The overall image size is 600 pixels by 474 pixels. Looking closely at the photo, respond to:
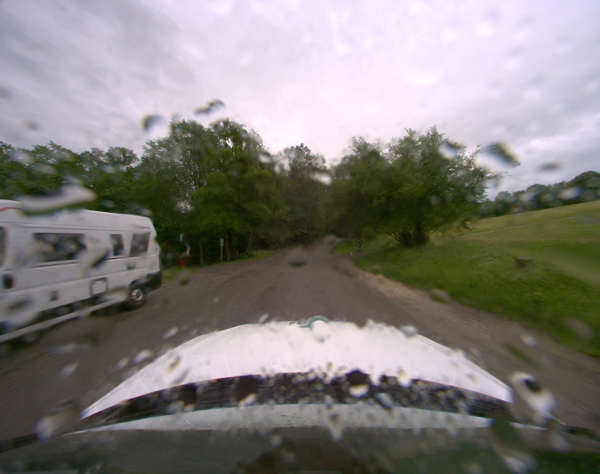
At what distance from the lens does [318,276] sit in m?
8.72

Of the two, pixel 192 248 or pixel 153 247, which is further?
pixel 192 248

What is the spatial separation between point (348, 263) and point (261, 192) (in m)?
11.2

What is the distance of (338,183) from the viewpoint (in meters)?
12.1

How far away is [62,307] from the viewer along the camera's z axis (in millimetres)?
3973

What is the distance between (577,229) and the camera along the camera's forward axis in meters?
10.3

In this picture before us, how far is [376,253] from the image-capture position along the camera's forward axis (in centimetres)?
1537

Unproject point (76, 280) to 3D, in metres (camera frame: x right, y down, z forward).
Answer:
(-4.31, 0.84, 4.26)

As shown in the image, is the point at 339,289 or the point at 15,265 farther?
the point at 339,289

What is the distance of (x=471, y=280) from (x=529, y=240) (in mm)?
6308

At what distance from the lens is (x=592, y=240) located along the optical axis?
7.99 metres

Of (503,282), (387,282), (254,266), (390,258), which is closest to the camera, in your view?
(503,282)

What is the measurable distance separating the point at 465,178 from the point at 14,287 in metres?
13.8

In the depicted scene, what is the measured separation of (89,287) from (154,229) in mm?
2521

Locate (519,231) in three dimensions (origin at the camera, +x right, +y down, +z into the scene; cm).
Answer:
(1288, -22, 1342)

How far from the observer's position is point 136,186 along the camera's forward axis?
1949 centimetres

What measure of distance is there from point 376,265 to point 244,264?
880 centimetres

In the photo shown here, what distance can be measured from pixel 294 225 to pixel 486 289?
110 feet

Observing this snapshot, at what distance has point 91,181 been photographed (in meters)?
26.1

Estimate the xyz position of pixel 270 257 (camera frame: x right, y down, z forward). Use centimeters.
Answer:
(-309, 193, 2022)

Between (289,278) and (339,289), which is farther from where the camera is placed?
(289,278)

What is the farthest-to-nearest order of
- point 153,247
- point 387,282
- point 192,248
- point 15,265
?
point 192,248, point 387,282, point 153,247, point 15,265

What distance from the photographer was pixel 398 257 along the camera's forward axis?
11131 mm
